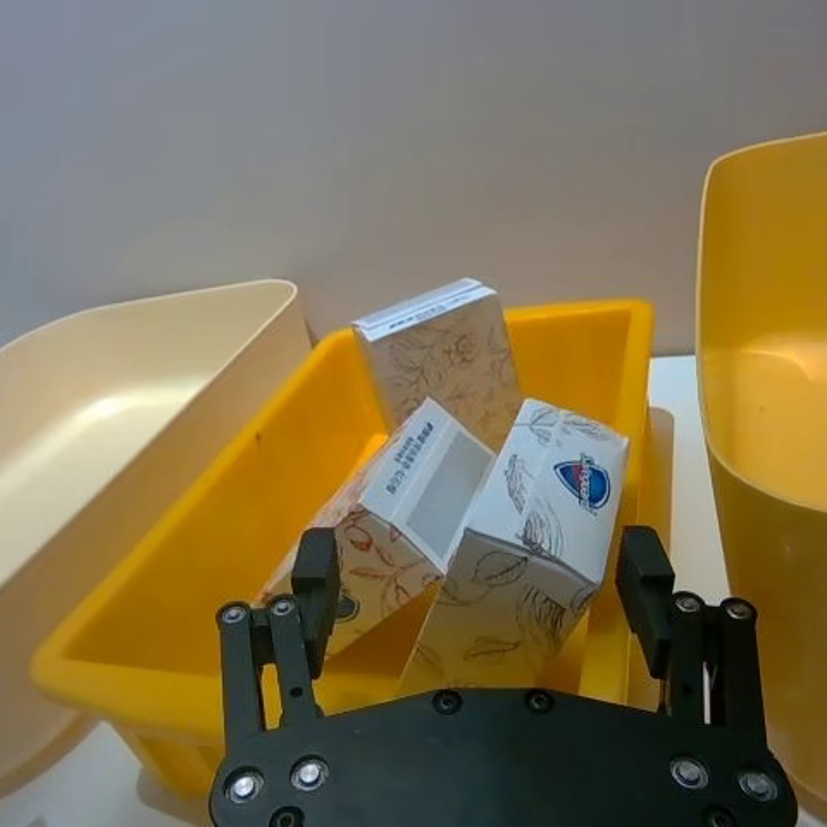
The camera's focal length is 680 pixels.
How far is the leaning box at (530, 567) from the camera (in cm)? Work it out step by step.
Actual span ~ 3.3 cm
Opposite edges: (461, 540), (596, 593)
Apparent span = sqrt((596 - 461)**2 + (593 - 540)**2) = 145 px
Distance = focal length * actual span / apparent span = 680 * 3.3 / 145 = 15.5 cm
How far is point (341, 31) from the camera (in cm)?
37.4
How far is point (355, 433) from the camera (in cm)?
38.7
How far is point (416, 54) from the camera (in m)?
0.369
